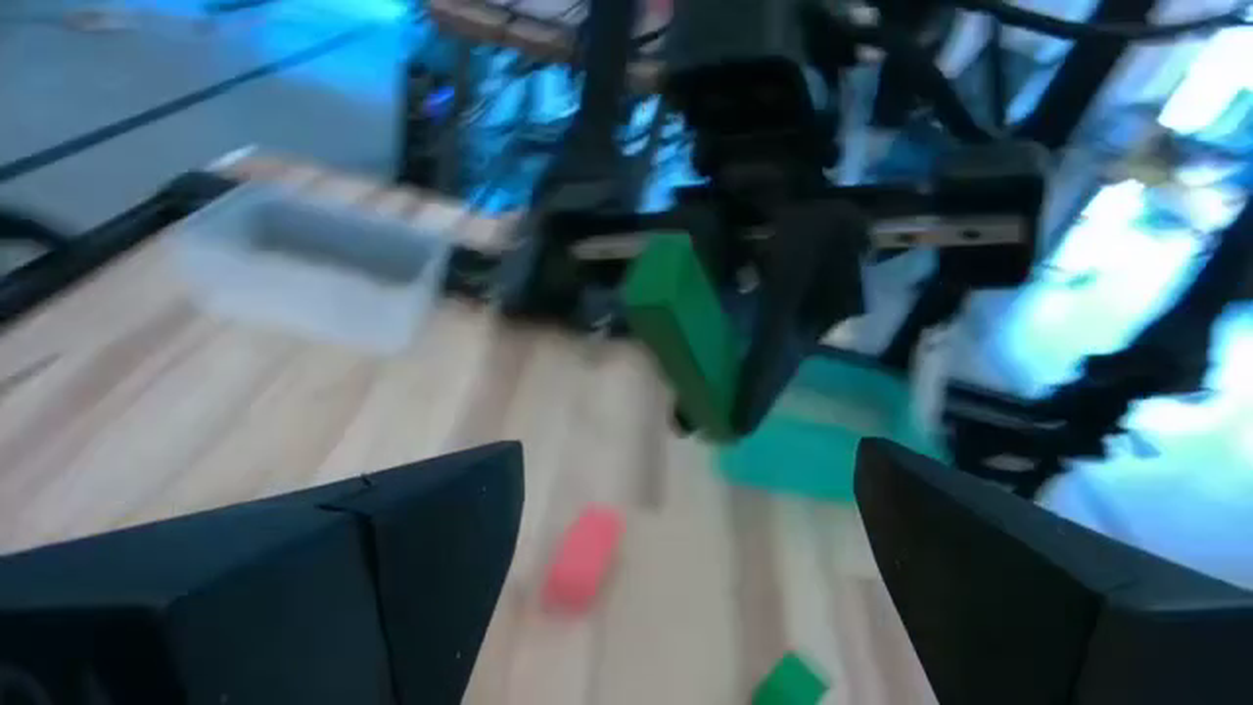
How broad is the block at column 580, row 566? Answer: 3.3 cm
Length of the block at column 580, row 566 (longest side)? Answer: 6.9 cm
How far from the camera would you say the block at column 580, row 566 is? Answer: 39.1 cm
